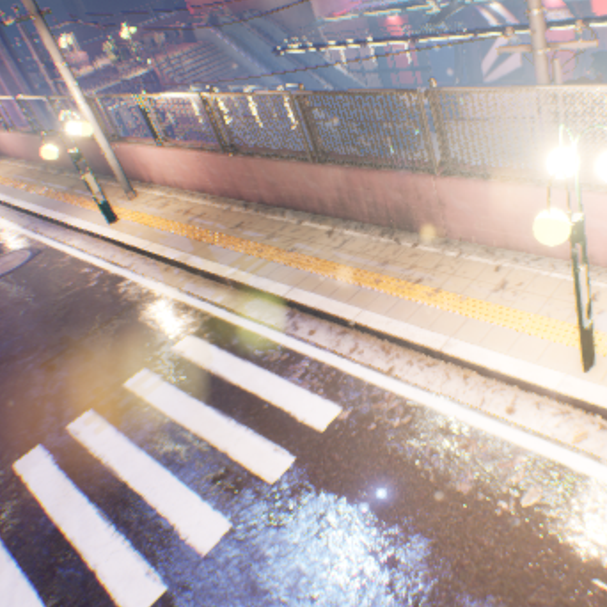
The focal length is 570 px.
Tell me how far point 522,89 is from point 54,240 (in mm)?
11416

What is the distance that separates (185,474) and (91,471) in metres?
1.26

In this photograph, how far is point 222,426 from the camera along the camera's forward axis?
22.3 feet

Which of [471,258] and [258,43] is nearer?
[471,258]

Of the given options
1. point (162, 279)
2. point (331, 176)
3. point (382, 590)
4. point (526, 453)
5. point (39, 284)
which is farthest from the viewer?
point (39, 284)

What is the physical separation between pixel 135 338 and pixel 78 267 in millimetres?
3777

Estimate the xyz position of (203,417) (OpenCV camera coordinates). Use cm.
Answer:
(-111, 130, 705)

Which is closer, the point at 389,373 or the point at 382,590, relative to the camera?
the point at 382,590

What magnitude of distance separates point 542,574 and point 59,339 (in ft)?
26.3

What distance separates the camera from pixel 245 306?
8738 millimetres

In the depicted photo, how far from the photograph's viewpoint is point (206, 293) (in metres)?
9.45

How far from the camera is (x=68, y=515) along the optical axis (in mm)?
6565

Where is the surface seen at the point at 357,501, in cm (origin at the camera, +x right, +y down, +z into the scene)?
(53, 178, 535)

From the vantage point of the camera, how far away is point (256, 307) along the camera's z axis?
8.59 meters

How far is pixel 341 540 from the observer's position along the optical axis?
5.10m

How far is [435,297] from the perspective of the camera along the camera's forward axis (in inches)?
275

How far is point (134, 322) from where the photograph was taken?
9493 mm

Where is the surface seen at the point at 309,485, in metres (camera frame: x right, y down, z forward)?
(0.10, 1.72, 5.70)

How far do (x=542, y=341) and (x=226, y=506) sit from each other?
3.57 metres

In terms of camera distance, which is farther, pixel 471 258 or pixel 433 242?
pixel 433 242

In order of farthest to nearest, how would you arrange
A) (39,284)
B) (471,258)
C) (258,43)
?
1. (258,43)
2. (39,284)
3. (471,258)

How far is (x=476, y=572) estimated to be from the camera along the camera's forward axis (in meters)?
4.43

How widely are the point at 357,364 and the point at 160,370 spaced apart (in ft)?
9.38
